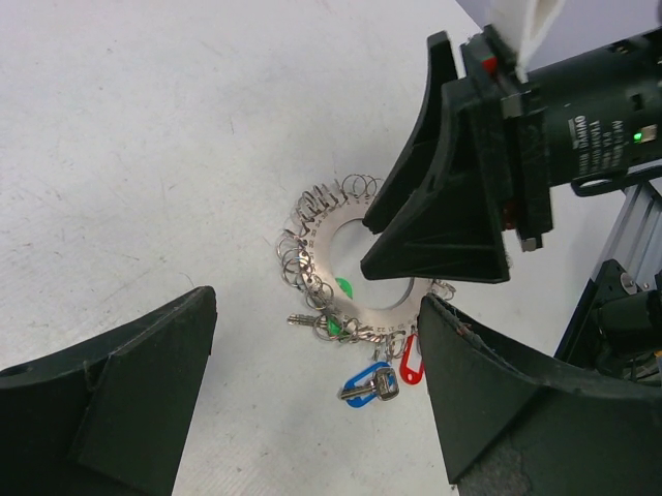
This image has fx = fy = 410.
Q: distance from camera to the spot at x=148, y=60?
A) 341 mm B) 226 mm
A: A
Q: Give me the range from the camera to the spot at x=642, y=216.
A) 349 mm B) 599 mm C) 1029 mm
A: B
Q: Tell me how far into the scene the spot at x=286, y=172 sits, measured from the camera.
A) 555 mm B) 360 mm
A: B
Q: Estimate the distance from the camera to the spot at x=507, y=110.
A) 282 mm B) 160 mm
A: B
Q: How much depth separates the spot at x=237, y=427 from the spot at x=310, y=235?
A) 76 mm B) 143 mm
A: A
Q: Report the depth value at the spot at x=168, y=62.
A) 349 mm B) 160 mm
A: A
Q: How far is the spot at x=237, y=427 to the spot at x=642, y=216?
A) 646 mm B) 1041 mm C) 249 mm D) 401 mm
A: A
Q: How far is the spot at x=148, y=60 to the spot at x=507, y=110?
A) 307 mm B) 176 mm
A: A
